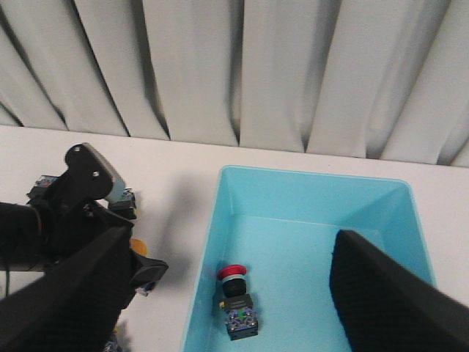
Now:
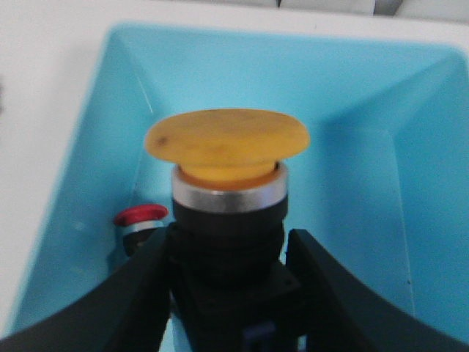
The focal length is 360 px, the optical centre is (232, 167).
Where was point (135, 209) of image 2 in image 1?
[228, 267]
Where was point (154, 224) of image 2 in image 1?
[238, 276]
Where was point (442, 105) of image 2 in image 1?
[402, 211]
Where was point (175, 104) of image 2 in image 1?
[246, 209]
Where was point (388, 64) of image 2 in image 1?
[369, 189]
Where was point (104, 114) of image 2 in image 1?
[217, 213]
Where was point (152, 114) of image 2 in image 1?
[232, 214]
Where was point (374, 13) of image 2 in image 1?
[366, 157]
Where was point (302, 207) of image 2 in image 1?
[327, 273]
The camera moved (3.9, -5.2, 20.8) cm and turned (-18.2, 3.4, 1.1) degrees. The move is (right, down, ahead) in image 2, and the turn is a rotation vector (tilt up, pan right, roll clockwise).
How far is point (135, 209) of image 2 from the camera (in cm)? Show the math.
Match in image 1: (228, 267)
Lens distortion: small
Without the rotation = (228, 267) rotated by (18.2, -3.4, -1.1) degrees = (208, 150)
Parallax in x = 208 - 135 = 73 px
Pixels from centre = 208 - 232 = -24 px
Depth = (focal length * move right - pixels from centre * move ahead) / parallax = (360 * 3.9 - (-24) * 20.8) / 73 = (1404 - (-499.2)) / 73 = 1903.2 / 73 = 26.1 cm
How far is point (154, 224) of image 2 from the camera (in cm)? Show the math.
Match in image 1: (238, 276)
Lens distortion: small
Without the rotation = (238, 276) rotated by (18.2, -3.4, -1.1) degrees = (218, 159)
Parallax in y = 159 - 224 = -65 px
Pixels from centre = 159 - 167 = -8 px
Depth = (focal length * move down - pixels from centre * move ahead) / parallax = (360 * (-5.2) - (-8) * 20.8) / (-65) = (-1872 - (-166.4)) / (-65) = -1705.6 / (-65) = 26.2 cm
